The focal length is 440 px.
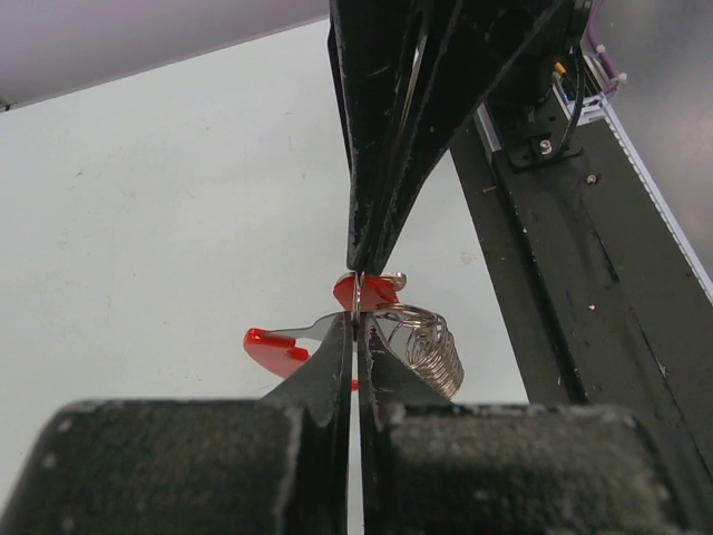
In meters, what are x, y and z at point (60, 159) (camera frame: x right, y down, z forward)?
(-0.407, -0.150, 0.584)

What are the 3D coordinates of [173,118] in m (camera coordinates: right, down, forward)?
(-0.250, -0.203, 0.577)

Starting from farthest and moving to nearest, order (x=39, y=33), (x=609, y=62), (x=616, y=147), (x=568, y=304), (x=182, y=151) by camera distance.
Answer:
(x=39, y=33), (x=182, y=151), (x=609, y=62), (x=616, y=147), (x=568, y=304)

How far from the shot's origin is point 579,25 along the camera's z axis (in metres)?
0.362

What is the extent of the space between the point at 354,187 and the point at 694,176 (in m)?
0.426

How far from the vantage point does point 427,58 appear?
96 millimetres

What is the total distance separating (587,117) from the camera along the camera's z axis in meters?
0.451

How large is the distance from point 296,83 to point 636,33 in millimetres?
404

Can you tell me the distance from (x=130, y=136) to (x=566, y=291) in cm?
56.2

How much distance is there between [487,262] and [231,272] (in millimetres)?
260

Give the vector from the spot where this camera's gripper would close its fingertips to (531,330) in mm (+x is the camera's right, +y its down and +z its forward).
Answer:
(151, 34, 227)

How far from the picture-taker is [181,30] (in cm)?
65.6

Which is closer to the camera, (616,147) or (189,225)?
(616,147)

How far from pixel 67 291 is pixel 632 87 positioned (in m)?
0.658

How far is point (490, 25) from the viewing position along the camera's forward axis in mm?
90

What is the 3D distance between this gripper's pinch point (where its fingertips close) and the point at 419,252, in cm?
28.5

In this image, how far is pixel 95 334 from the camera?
17.90 inches

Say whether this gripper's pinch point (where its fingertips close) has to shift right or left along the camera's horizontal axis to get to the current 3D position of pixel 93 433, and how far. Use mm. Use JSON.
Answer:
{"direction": "left", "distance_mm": 19}

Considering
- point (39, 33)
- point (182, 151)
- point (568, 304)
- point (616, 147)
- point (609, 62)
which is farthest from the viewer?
point (39, 33)

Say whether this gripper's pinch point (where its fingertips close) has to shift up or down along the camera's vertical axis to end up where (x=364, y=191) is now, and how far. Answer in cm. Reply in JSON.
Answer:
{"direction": "up", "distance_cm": 4.0}

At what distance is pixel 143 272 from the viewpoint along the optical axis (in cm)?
47.7

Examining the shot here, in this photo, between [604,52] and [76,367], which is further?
[604,52]

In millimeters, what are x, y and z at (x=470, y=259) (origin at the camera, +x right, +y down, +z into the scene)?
(105, -11, 414)

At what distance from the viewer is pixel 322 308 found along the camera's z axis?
419 millimetres

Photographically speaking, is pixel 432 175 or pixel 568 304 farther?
pixel 432 175

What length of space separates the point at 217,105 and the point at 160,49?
0.207 m

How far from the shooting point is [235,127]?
1.796 feet
